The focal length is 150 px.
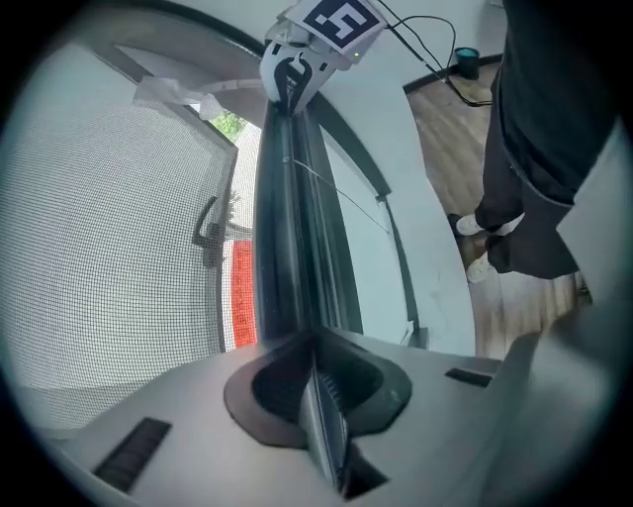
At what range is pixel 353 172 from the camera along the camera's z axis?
728 millimetres

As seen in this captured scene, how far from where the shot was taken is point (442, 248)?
71.6 centimetres

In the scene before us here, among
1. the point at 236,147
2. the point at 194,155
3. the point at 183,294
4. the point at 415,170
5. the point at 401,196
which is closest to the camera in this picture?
the point at 183,294

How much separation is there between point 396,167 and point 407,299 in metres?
0.779

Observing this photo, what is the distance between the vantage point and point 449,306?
0.645 metres

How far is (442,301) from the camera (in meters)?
0.673

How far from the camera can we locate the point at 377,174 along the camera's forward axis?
783 mm

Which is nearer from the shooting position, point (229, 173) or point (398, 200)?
point (229, 173)

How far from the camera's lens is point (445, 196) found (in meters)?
0.765

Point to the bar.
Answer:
(286, 228)

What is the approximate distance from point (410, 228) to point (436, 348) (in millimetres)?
739

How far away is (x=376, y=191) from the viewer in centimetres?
93.2

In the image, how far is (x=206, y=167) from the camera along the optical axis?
0.374 meters

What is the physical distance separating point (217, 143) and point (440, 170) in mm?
1293

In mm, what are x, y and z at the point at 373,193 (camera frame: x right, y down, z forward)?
(378, -398, 929)

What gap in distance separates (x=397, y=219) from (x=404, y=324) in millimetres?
643

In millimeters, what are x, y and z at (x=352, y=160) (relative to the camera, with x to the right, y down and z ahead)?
(177, -459, 666)

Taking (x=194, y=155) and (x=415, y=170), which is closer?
(x=194, y=155)
